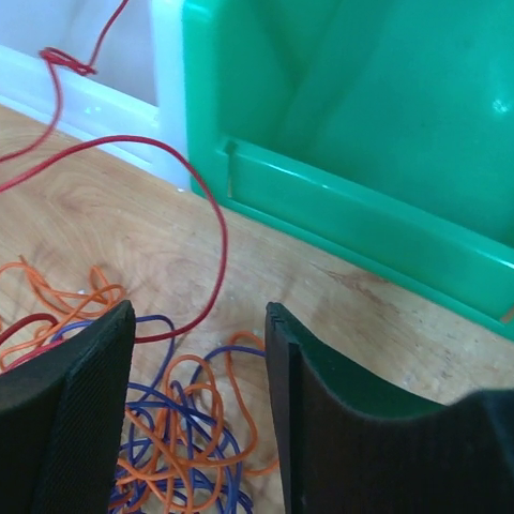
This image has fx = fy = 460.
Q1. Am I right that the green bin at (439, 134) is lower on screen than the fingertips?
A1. no

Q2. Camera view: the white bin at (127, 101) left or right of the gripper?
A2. left

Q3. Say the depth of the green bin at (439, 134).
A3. 6.4in

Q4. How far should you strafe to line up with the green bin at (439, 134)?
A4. 3.3in to the right

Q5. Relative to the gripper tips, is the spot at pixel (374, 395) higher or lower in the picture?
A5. lower

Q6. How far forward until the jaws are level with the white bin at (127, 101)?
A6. 2.4in

